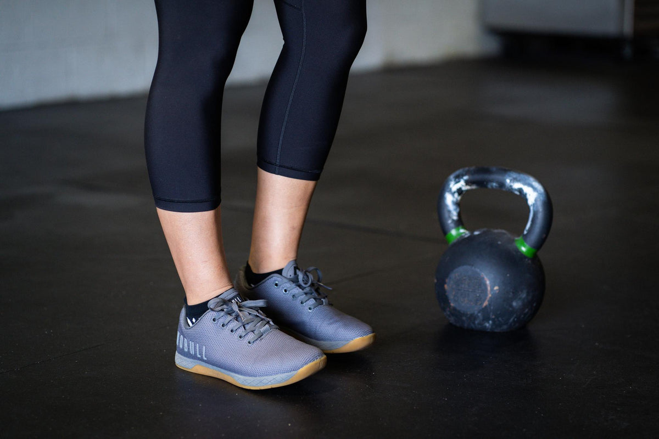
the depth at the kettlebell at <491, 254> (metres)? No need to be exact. Estimated at 2.23 metres.
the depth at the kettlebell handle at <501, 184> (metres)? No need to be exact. Estimated at 2.31 metres.
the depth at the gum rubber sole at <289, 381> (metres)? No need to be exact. Estimated at 1.94 metres.
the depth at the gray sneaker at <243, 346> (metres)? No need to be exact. Estimated at 1.98 metres.
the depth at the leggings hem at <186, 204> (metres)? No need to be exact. Estimated at 1.95 metres.
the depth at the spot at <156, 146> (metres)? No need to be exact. Estimated at 1.94 metres.
